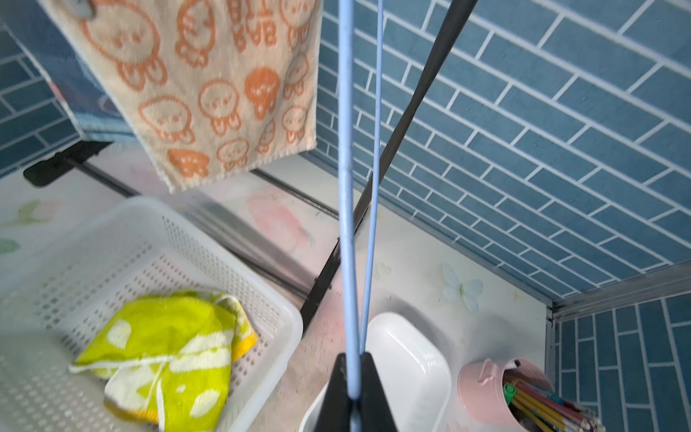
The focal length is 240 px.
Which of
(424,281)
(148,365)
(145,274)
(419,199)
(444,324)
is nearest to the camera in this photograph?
(148,365)

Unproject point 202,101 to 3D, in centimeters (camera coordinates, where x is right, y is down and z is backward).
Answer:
(-17.4, -13.4, -28.5)

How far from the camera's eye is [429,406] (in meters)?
0.395

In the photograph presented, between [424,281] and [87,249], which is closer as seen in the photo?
[87,249]

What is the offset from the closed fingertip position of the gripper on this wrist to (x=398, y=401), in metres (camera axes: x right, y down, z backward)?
(0.084, 0.236, -0.324)

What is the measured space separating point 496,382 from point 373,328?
0.666ft

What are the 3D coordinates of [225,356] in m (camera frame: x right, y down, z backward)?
(-0.188, 0.188, -0.368)

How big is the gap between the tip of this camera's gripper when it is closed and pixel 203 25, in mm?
307

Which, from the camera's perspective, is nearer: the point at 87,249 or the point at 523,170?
the point at 87,249

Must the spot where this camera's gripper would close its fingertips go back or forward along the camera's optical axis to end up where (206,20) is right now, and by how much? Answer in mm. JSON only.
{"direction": "forward", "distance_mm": 140}

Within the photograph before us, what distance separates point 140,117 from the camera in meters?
0.255

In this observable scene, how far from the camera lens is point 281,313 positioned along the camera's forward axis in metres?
0.370

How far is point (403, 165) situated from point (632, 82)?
34.8 cm

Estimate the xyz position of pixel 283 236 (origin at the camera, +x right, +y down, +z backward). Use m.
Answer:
(-0.142, 0.026, -0.526)

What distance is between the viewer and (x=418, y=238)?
60.8cm

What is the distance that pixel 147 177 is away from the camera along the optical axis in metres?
0.522

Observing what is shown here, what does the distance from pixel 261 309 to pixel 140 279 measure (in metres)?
0.226

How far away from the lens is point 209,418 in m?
0.340

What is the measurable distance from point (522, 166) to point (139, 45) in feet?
1.812

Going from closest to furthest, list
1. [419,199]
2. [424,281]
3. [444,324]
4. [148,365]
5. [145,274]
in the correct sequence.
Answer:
[148,365], [145,274], [444,324], [424,281], [419,199]

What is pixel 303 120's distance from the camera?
41.0 centimetres

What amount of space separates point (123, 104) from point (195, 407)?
37.2cm

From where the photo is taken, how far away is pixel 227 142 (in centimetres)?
34.3

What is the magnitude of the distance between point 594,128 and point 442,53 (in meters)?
0.338

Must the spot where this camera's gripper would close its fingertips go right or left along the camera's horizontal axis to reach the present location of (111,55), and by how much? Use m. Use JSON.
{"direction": "left", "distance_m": 0.202}

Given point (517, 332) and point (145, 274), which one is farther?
point (517, 332)

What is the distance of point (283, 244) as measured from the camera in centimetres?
51.7
